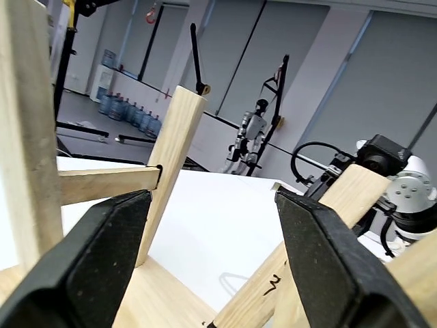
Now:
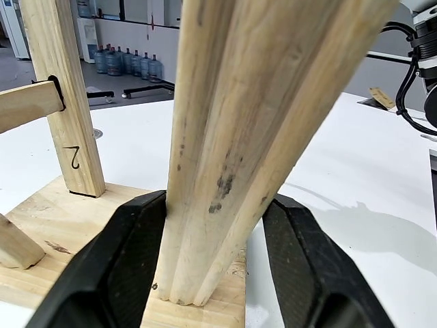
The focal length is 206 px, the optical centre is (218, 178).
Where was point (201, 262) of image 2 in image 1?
out of view
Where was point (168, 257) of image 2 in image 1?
out of view
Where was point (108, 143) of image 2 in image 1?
hidden
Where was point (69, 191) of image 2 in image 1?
hidden
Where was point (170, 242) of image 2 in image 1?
out of view
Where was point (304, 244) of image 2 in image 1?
on the gripper
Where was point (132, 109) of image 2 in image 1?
hidden
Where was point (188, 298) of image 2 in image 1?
out of view
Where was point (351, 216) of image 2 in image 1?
out of view
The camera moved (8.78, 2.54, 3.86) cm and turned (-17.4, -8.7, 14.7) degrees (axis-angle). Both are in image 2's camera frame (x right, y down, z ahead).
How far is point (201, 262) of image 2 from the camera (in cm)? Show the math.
Match in image 1: out of view, so can't triangulate
Estimated depth ≈ 11.2 cm
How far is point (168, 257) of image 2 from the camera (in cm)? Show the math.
Match in image 1: out of view, so can't triangulate
Estimated depth ≈ 11.4 cm
